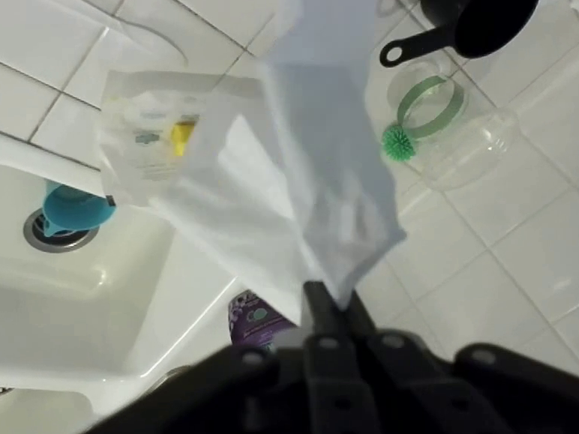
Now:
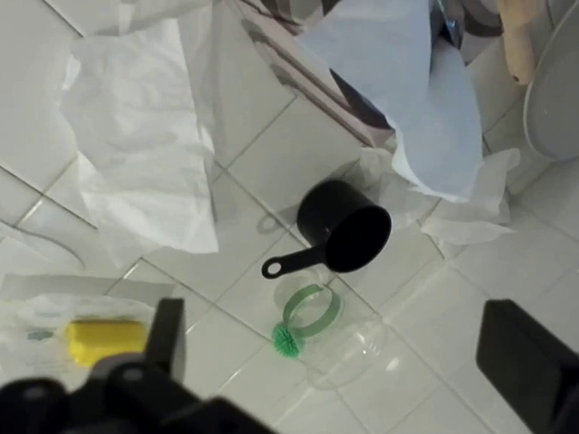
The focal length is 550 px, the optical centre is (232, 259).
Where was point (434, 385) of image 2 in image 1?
[561, 189]
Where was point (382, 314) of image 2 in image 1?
[512, 109]
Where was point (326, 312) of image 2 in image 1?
[445, 110]
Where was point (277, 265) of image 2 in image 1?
[397, 50]
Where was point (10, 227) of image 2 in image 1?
[109, 16]
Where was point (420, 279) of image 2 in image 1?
[557, 70]
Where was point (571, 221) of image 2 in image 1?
out of view
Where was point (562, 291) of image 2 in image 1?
out of view
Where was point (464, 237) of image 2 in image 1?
out of view
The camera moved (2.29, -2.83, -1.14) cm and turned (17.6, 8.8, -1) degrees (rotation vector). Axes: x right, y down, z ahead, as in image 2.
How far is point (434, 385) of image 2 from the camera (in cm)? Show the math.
In image 1: (561, 189)
Lens distortion: small
Corrected for the turn = (561, 189) rotated by (-17.6, -8.8, 1) degrees = (457, 363)
Disparity in x = 457 - 434 = 23 px
Pixels from centre = 457 - 232 = 225 px
Depth = (focal length * move right - pixels from centre * move ahead) / disparity = (550 * 2.29 - 225 * (-1.14)) / 23 = (1259.5 - (-256.5)) / 23 = 1516 / 23 = 65.9 cm
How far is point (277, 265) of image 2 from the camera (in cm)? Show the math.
In image 1: (397, 50)
Lens distortion: small
Corrected for the turn = (397, 50) rotated by (-17.6, -8.8, 1) degrees = (302, 234)
Disparity in y = 234 - 265 = -31 px
Pixels from centre = 234 - 259 = -25 px
Depth = (focal length * move down - pixels from centre * move ahead) / disparity = (550 * (-2.83) - (-25) * (-1.14)) / (-31) = (-1556.5 - 28.5) / (-31) = -1585 / (-31) = 51.1 cm
